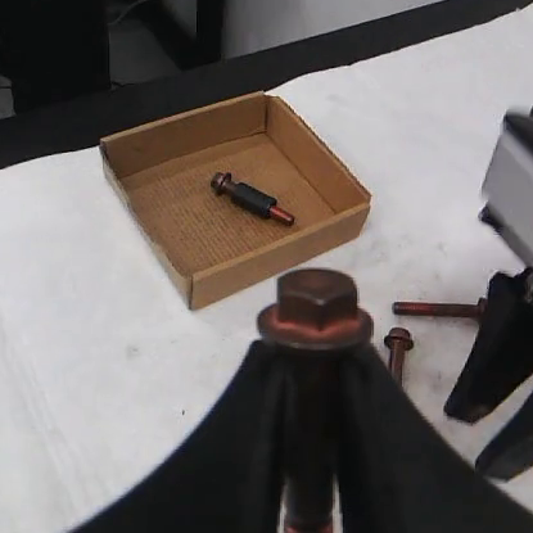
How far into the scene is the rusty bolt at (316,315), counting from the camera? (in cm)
Around 10 cm.
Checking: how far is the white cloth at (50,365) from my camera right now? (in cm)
Roughly 40 cm.
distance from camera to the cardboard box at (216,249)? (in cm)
That's 48 cm.
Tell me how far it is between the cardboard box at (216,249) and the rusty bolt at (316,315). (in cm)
roughly 38 cm
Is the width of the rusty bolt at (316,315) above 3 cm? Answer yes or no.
No.
